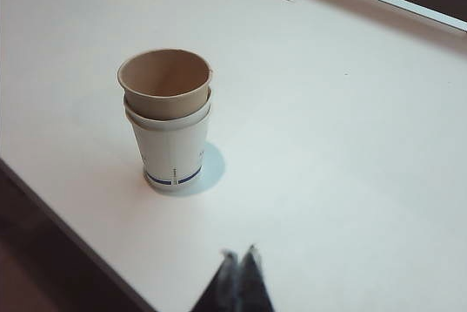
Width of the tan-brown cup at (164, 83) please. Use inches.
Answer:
2.9 inches
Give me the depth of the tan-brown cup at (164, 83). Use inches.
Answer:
14.6 inches
